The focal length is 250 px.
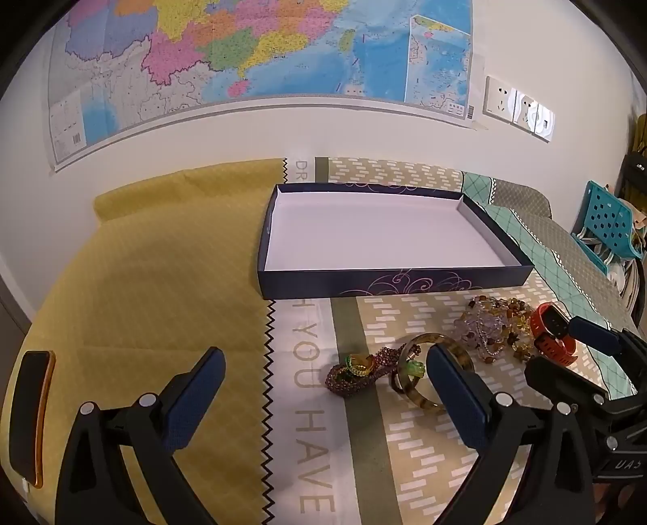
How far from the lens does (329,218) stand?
307 millimetres

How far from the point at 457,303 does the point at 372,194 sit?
0.668 feet

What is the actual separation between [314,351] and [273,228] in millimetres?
169

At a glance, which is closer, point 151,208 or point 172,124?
point 172,124

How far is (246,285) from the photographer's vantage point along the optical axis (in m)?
0.220

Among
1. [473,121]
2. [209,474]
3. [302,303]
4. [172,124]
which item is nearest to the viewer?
[209,474]

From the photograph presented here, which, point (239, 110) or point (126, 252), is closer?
point (126, 252)

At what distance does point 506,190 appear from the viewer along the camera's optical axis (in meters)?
0.428

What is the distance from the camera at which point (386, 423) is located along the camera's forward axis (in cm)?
13.4

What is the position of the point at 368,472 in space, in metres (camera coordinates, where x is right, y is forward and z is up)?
(0.026, 0.111, -0.112)

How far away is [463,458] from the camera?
109 millimetres

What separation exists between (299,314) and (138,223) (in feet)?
1.078

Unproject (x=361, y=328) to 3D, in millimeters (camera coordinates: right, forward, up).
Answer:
(29, 191, -39)

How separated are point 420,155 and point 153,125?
49.9 centimetres

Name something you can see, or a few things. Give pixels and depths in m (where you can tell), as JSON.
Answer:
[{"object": "mottled bangle", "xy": [457, 351]}, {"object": "orange smartwatch", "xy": [552, 329]}, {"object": "empty dark blue box", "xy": [388, 279], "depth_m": 0.203}, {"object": "yellow cloth", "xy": [162, 283], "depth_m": 0.218}, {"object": "green-yellow charm", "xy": [356, 370], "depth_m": 0.144}, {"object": "map", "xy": [259, 53]}]

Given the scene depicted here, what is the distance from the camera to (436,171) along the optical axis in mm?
405

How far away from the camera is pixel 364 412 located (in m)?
0.141

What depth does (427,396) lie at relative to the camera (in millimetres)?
147
